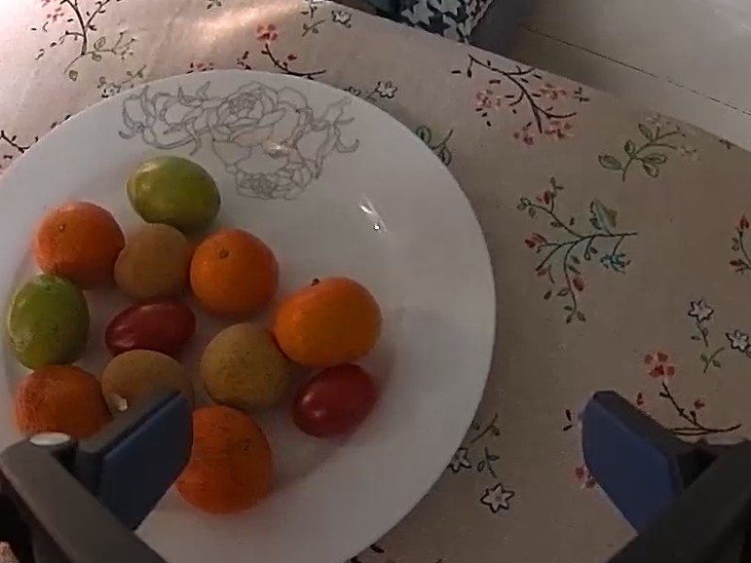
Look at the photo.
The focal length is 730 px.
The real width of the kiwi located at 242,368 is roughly 1.1 in.
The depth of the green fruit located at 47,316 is 8.4 in.
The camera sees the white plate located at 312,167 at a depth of 10.7 in.
